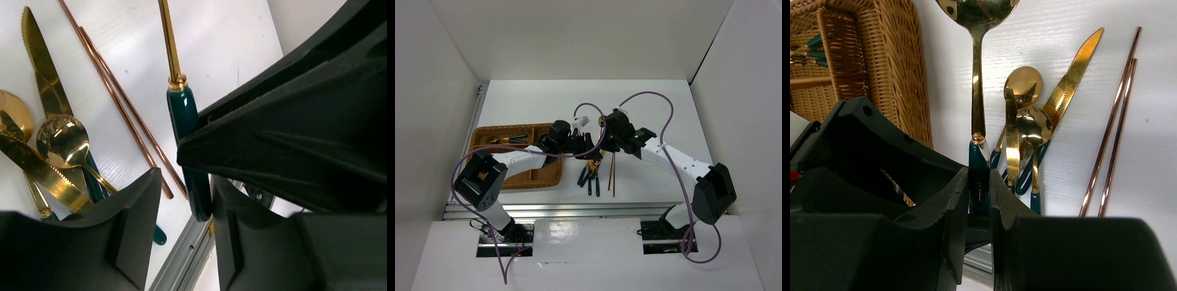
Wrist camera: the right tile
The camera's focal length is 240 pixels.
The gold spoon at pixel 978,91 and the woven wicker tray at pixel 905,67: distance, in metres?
0.195m.
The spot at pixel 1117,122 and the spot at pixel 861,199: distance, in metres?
0.225m.
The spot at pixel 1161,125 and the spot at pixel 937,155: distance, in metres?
0.201m.
